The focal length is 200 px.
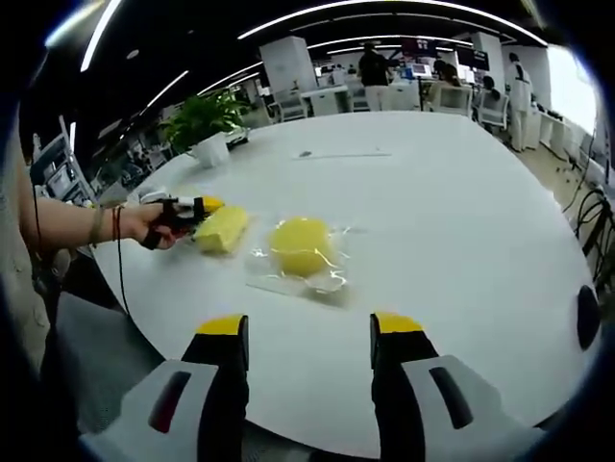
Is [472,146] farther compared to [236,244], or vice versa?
[472,146]

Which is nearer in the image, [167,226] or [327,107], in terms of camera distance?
[167,226]

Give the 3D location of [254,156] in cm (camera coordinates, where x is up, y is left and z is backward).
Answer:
(27.2, 20.9, -72.5)

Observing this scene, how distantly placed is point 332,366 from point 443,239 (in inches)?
8.70

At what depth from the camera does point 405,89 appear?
7.233 ft

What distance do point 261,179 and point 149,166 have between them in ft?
18.983

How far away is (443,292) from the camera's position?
0.190 meters

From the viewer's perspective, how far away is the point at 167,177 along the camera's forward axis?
39.66 inches

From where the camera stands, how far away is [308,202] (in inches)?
15.30

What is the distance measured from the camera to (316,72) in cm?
437.1

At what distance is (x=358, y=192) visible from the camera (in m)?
0.376

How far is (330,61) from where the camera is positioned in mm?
4309

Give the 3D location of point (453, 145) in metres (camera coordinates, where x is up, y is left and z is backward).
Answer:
(0.242, -0.427, -0.454)

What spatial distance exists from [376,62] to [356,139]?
2371mm

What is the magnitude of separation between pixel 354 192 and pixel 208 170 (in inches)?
26.50

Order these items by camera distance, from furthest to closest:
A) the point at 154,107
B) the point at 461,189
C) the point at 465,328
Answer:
the point at 154,107 → the point at 461,189 → the point at 465,328

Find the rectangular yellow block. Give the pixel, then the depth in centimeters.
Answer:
(222, 228), 32.5 centimeters

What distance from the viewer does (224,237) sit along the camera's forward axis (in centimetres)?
32.3
